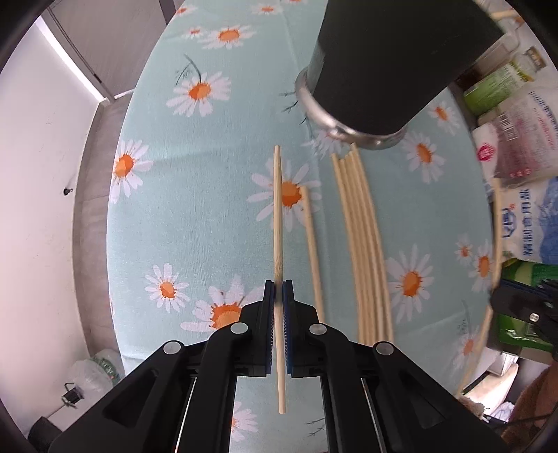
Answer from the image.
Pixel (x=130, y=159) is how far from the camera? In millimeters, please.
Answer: Estimated at 151 mm.
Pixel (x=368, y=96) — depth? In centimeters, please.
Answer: I'd say 12.0 cm.
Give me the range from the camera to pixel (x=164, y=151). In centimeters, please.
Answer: About 15.5 cm from the camera.
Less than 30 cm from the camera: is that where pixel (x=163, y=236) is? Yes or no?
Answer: yes
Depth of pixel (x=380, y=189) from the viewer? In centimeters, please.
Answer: Looks like 16.9 cm.
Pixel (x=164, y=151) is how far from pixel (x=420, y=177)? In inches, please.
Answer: I'd say 9.4 in.
